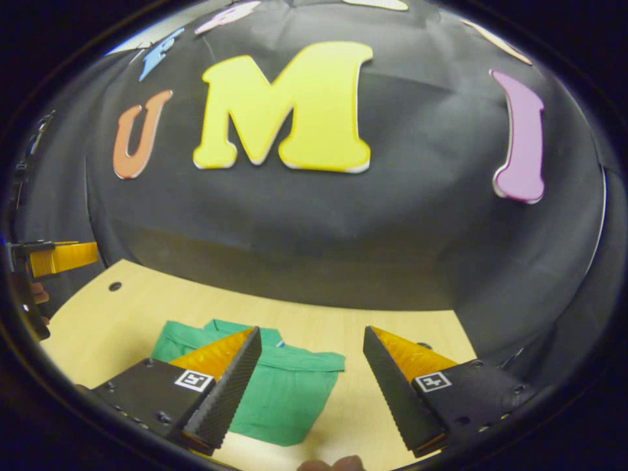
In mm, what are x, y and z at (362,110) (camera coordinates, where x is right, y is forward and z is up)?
(76, 266, 222)

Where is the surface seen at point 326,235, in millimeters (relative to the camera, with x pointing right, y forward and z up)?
(22, 356, 1)

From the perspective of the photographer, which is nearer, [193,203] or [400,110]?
[400,110]

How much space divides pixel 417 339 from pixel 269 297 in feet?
1.23

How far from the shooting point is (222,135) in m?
0.33

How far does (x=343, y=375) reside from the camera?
0.30 meters

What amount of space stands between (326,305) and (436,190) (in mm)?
374

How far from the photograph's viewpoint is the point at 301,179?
0.33 metres

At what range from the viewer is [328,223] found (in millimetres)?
345

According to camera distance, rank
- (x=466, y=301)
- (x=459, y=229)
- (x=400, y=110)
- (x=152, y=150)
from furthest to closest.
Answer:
1. (x=466, y=301)
2. (x=152, y=150)
3. (x=459, y=229)
4. (x=400, y=110)

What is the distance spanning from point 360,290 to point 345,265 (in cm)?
8.7

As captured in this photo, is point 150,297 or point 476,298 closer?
point 476,298

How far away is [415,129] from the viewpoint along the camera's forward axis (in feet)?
0.83

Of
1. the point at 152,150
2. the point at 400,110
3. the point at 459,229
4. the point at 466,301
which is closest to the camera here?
the point at 400,110

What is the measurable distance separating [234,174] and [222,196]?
0.177ft

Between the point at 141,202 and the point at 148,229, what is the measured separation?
89 mm

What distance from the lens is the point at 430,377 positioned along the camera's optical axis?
0.192ft

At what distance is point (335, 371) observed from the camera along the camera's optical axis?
0.30m

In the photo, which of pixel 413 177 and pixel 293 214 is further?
pixel 293 214

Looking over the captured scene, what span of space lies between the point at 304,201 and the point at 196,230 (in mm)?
259

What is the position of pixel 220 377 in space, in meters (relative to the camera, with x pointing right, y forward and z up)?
(-0.044, 0.068, -0.075)

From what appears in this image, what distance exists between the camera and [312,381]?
279 millimetres

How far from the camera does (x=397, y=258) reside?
0.36 meters
